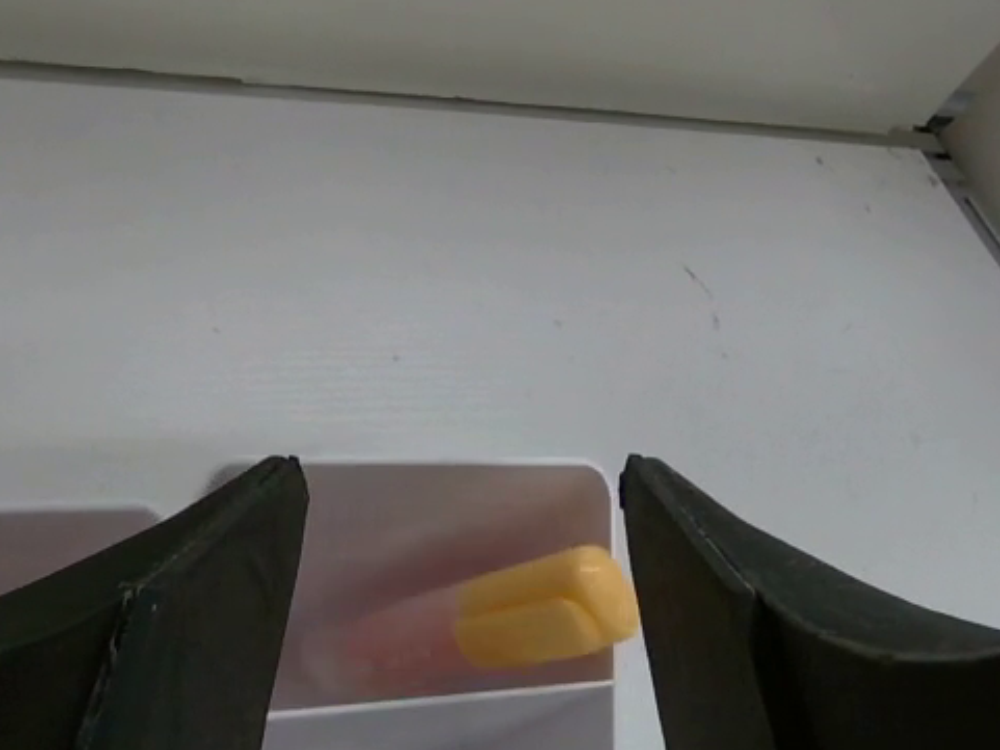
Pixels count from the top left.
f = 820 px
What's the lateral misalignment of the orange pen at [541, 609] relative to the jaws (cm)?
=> right 1.7 cm
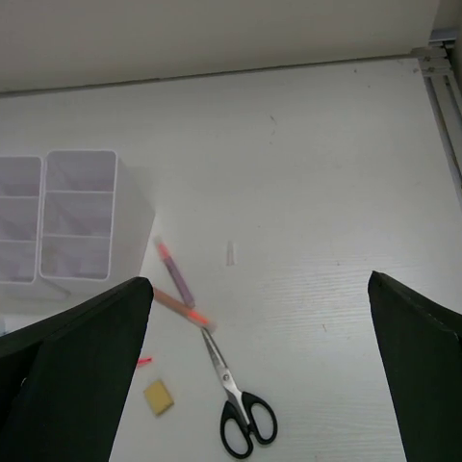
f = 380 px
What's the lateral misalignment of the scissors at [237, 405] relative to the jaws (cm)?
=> left 3.4 cm
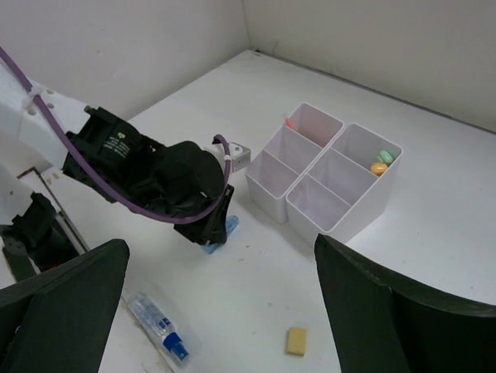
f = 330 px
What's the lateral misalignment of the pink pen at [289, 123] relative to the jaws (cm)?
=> right 10.5 cm
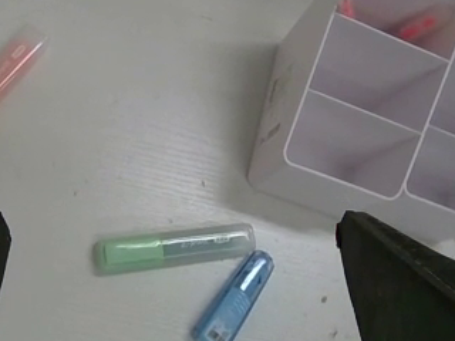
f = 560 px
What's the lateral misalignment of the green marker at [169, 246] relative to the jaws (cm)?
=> left 1.1 cm
